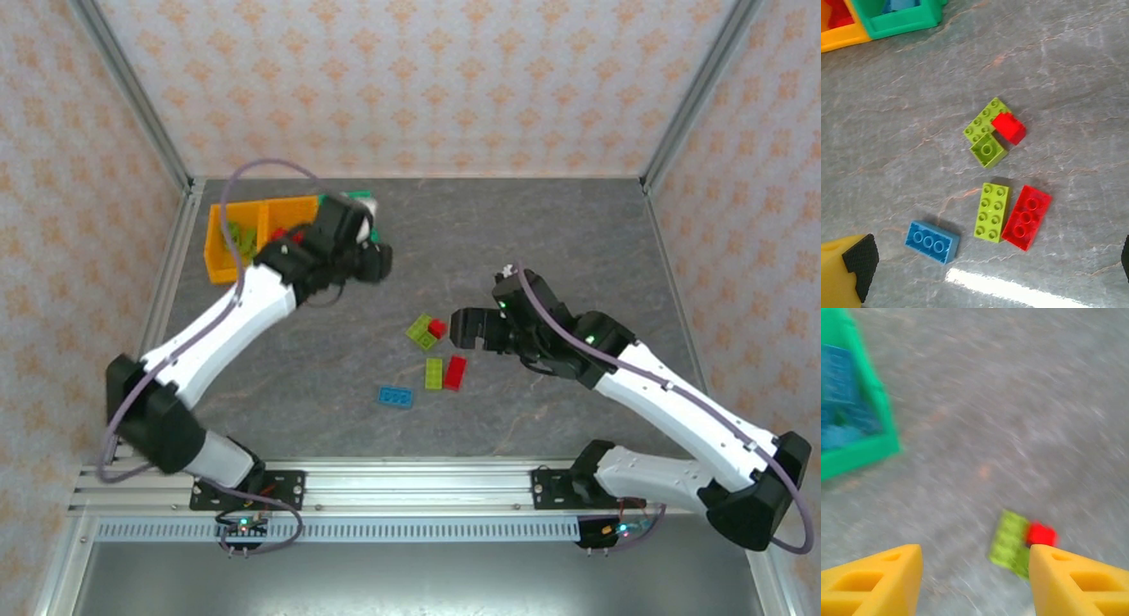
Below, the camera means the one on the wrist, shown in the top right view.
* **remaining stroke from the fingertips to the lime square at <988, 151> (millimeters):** 211
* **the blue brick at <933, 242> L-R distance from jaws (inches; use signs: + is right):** -3
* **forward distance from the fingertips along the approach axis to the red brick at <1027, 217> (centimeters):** 15
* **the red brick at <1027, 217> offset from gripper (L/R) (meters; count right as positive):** +0.03
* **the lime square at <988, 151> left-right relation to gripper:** left
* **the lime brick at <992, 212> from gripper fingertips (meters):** 0.20
